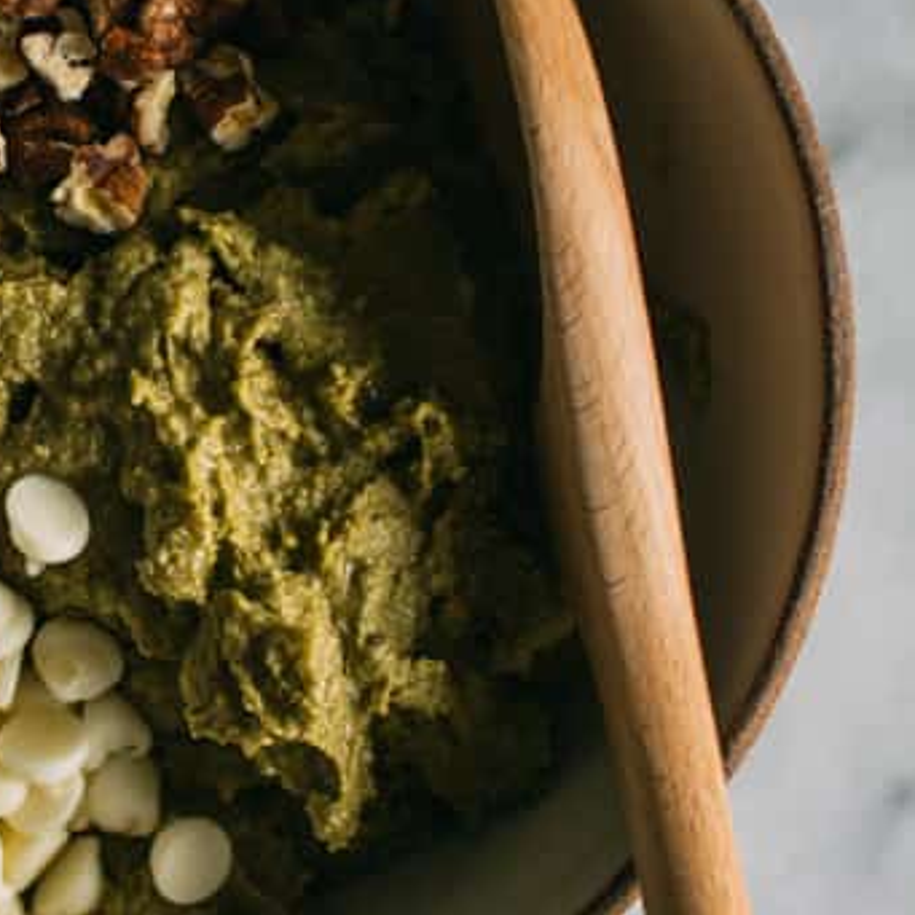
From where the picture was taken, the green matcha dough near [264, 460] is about 528 millimeters away.
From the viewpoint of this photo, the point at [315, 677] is 521 millimeters away.
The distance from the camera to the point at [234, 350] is 529 millimeters.
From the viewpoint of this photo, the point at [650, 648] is 509 millimeters away.
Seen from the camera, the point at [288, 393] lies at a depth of 533 millimeters.
